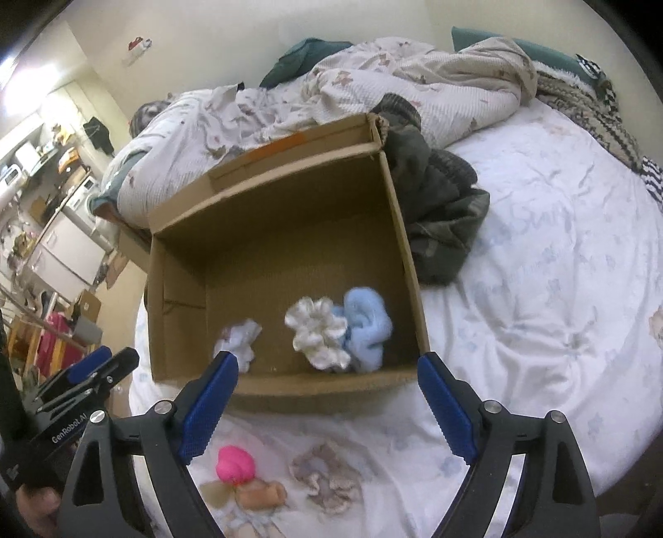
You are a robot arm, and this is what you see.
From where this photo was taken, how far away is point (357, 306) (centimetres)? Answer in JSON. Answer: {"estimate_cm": 21.2}
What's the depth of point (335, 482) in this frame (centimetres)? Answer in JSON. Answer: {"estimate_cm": 19.4}
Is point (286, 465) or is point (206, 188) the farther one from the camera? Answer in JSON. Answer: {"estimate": "point (206, 188)"}
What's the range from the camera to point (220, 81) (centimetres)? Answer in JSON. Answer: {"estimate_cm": 106.3}
